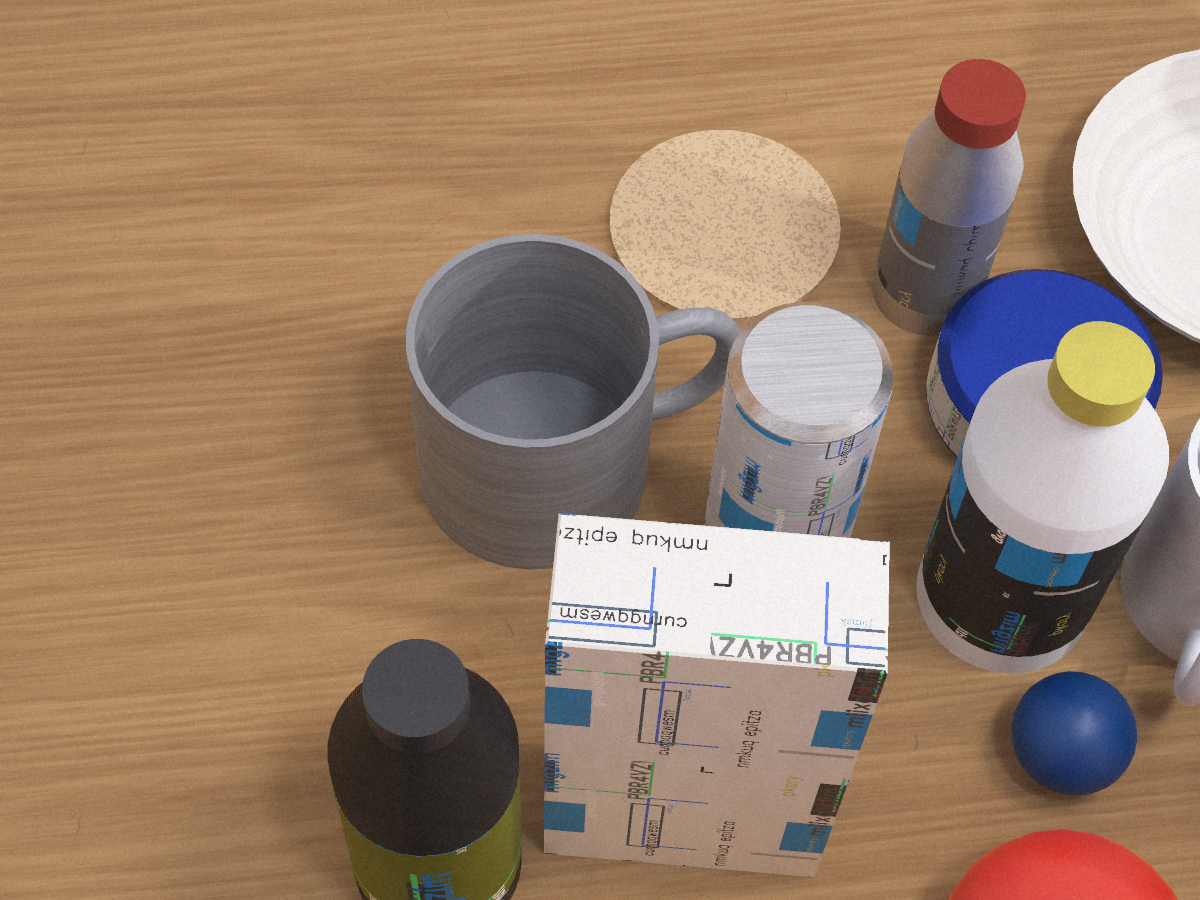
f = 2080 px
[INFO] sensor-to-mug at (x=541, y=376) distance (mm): 810
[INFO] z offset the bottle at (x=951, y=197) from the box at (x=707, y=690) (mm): 168
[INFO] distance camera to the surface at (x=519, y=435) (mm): 797
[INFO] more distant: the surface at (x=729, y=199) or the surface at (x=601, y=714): surface at (x=729, y=199)
